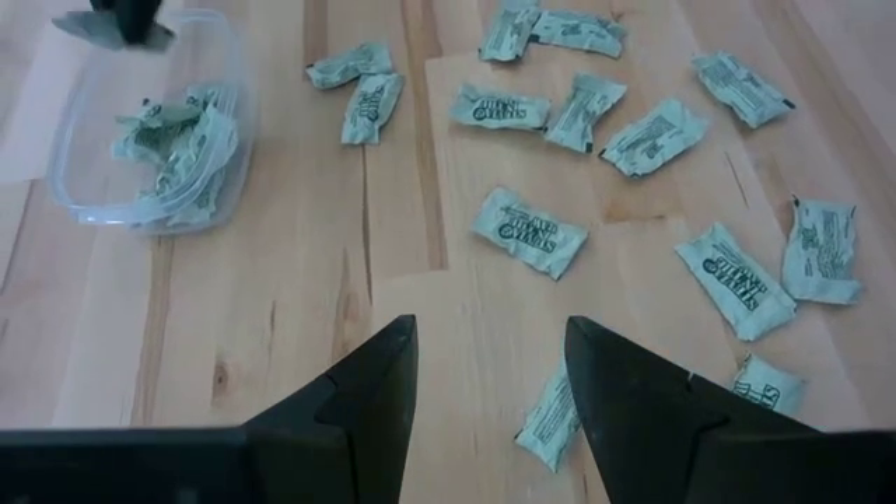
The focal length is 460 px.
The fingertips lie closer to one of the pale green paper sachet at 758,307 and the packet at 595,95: the pale green paper sachet.
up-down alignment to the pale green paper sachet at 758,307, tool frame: 0.042 m down.
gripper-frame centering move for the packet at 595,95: 0.077 m right / 0.053 m up.
